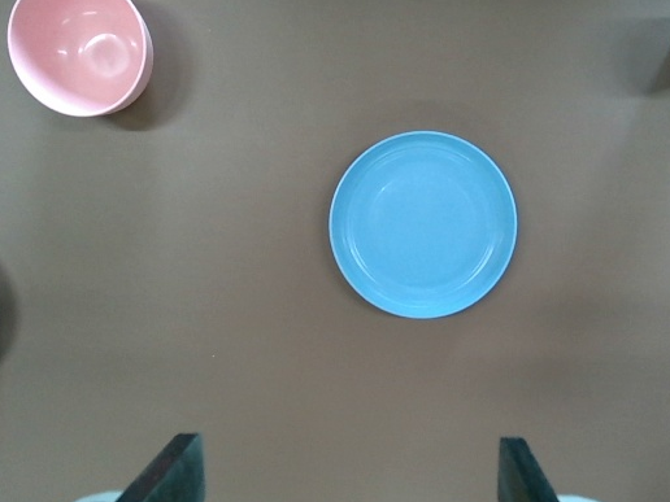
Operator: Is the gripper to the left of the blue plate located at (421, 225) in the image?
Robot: yes
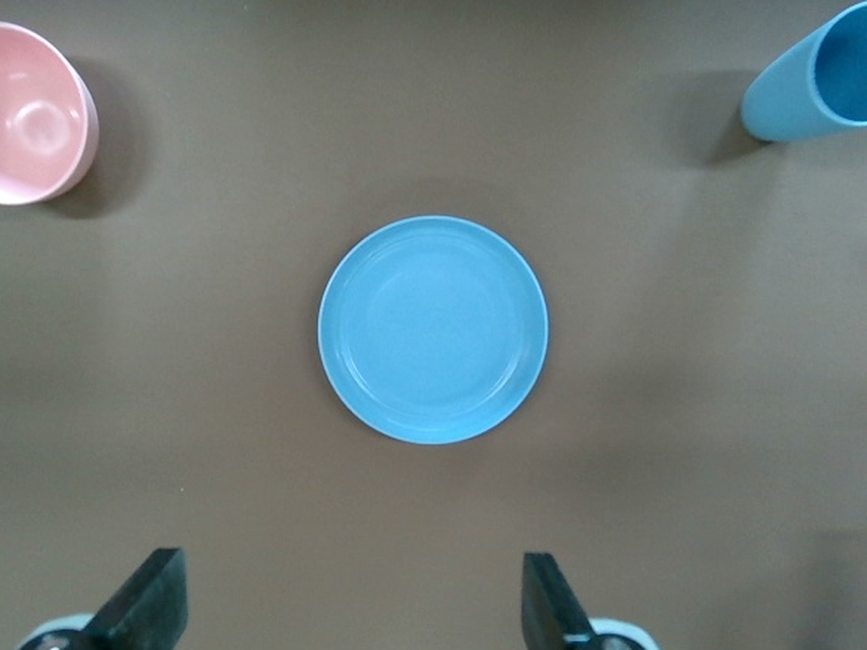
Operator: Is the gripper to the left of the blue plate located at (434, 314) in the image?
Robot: yes
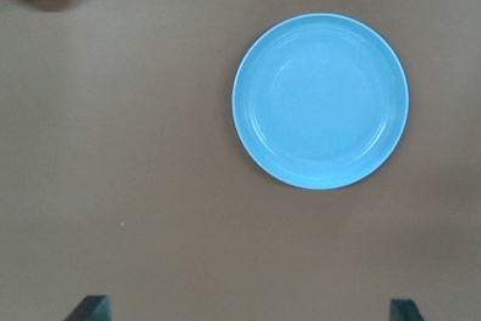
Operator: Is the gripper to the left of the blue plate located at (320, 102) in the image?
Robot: yes
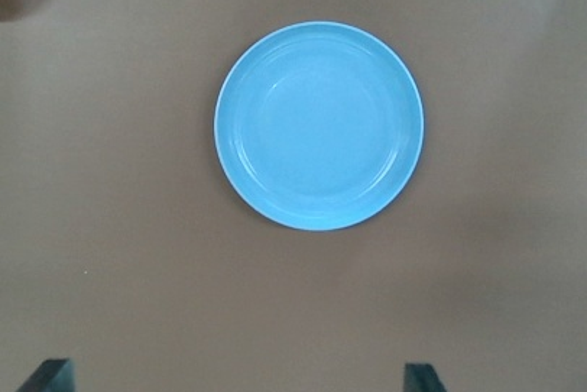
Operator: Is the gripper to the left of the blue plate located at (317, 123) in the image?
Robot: yes
